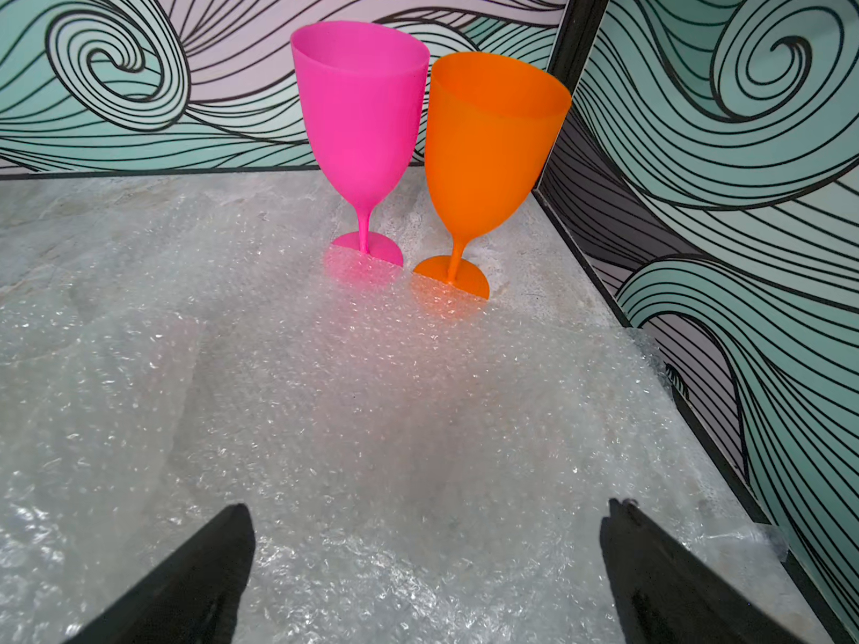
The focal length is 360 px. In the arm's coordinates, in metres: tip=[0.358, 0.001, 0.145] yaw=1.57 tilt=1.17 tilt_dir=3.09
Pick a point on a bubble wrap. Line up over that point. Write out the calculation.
Bubble wrap: at (427, 434)
Where the gripper would land: (387, 590)
Error right in the image: about 0.023 m
Error up in the image: about 0.084 m
Image right, in the arm's axes = (cos(yaw), sin(yaw)) = (cos(1.57), sin(1.57)) = (0.001, 1.000)
Image up, in the arm's axes = (-sin(yaw), cos(yaw)) = (-1.000, 0.001)
Move = error right * image right + error up * image up = 0.023 * (0.001, 1.000) + 0.084 * (-1.000, 0.001) = (-0.084, 0.023) m
Target = tip + move = (0.358, 0.001) + (-0.084, 0.023) = (0.274, 0.024) m
Distance to move = sqrt((-0.084)^2 + 0.023^2) = 0.087 m
Lined up before the move (within 0.02 m)? 0.087 >= 0.02, so no
